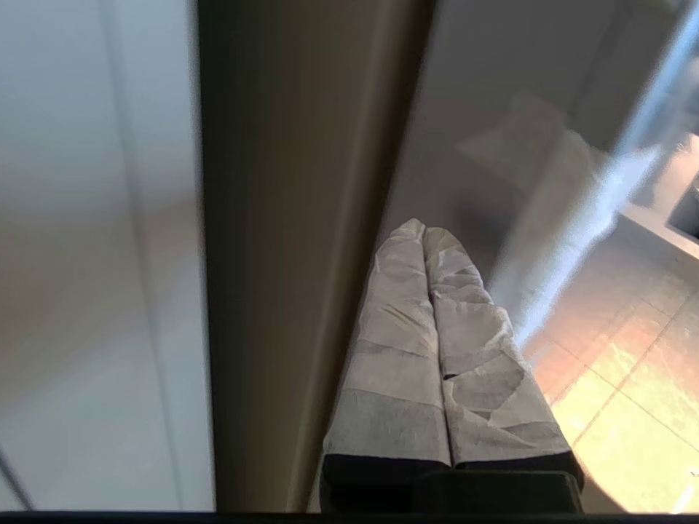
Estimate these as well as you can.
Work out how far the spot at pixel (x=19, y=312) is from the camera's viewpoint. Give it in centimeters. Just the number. 15
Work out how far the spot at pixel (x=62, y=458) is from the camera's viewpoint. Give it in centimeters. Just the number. 19
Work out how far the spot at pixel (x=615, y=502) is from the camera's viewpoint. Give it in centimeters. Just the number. 124
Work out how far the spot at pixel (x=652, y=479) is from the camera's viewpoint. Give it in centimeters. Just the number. 130
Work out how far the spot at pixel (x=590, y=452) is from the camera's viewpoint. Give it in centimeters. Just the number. 135
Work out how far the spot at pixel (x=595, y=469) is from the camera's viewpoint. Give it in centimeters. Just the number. 130
